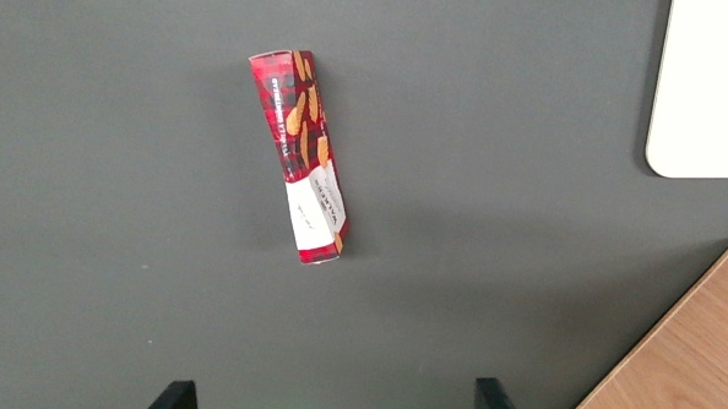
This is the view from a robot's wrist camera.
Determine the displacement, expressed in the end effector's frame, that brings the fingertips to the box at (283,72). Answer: Left by 2.5 in, up by 6.0 in, forward by 12.1 in.
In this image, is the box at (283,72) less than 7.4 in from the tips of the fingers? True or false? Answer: False.
